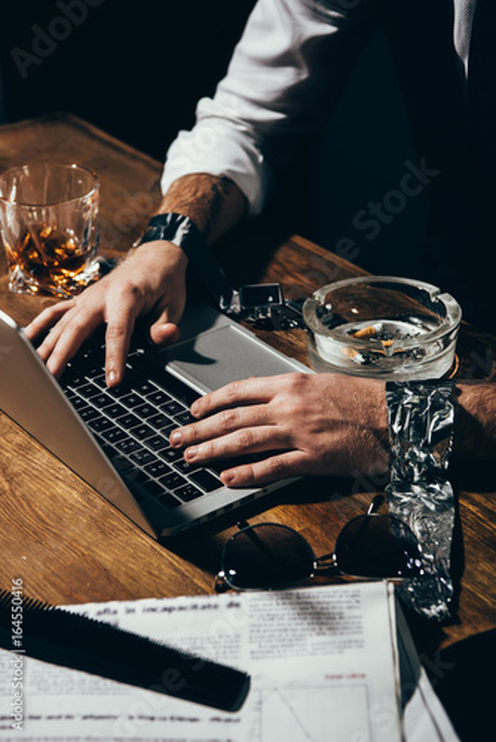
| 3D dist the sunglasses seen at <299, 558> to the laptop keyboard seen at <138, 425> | 18.5 cm |
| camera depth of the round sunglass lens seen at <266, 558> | 78.1 cm |
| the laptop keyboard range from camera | 89.8 cm |
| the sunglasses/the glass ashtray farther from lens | the glass ashtray |
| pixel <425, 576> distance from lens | 77.7 cm |
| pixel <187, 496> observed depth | 82.8 cm |
